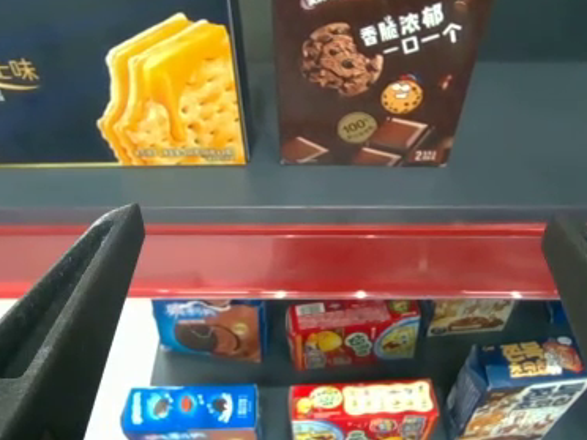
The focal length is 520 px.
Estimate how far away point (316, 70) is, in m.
0.249
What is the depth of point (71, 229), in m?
0.267
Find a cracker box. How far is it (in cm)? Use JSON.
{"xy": [358, 415], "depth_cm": 53.7}
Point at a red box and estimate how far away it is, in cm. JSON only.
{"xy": [344, 331], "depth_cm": 60.8}
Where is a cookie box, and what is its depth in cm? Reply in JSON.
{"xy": [191, 425], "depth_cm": 53.2}
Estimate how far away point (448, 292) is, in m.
0.280
